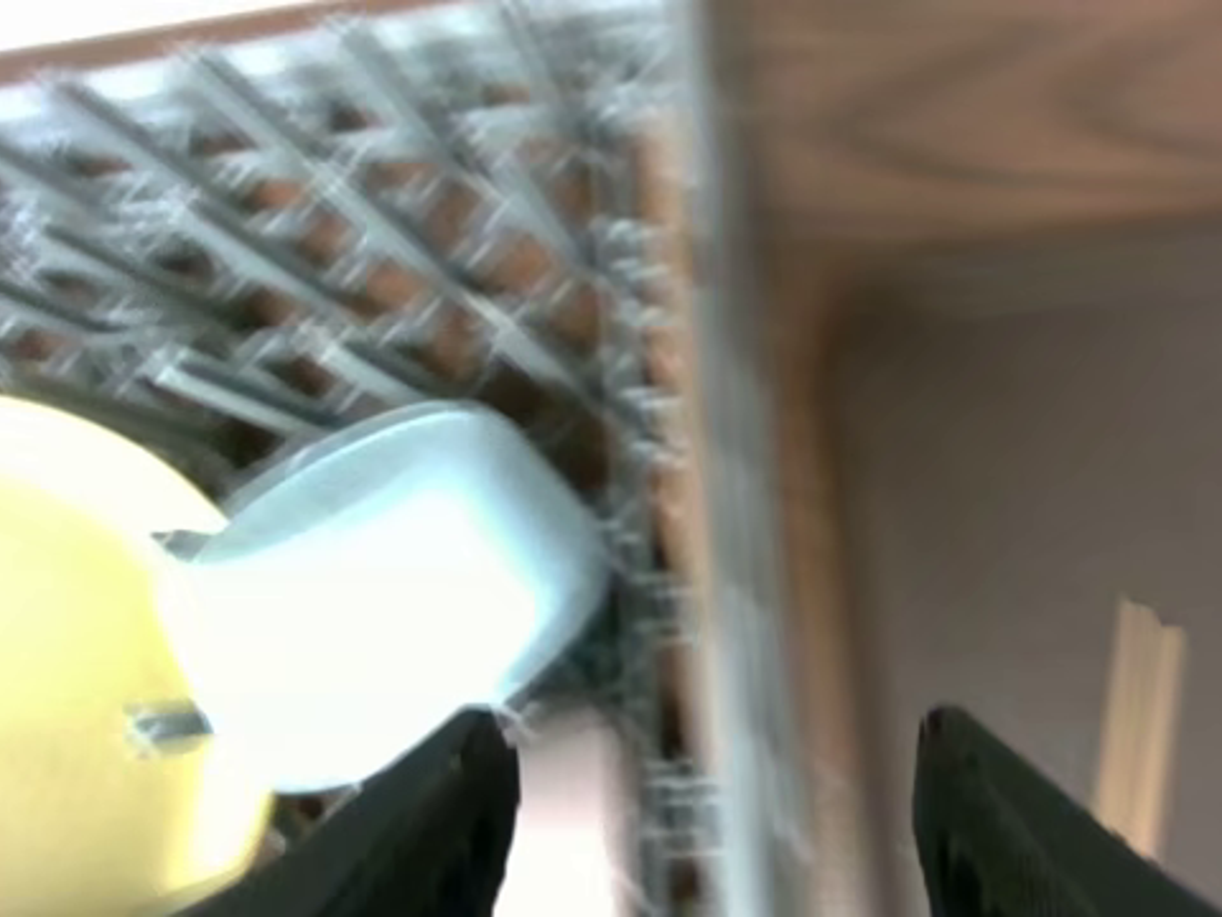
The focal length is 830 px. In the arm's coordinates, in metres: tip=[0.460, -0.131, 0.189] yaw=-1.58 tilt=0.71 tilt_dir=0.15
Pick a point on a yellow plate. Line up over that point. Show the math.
Yellow plate: pixel (39, 824)
Spot straight below the gripper: (753, 707)
Error right in the picture ≈ -0.206 m
Error up in the picture ≈ -0.037 m
Picture right, in the arm's axes = (cos(yaw), sin(yaw)) = (cos(-1.58), sin(-1.58)) = (-0.009, -1.000)
Picture up, in the arm's axes = (-sin(yaw), cos(yaw)) = (1.000, -0.009)
Move = error right × picture right + error up × picture up = -0.206 × (-0.009, -1.000) + (-0.037) × (1.000, -0.009) = (-0.035, 0.206) m
New position = tip + move = (0.460, -0.131) + (-0.035, 0.206) = (0.425, 0.075) m
Distance to move = √((-0.035)² + 0.206²) = 0.209 m
Lined up before moving (within 0.02 m)? 0.209 ≥ 0.02, so no
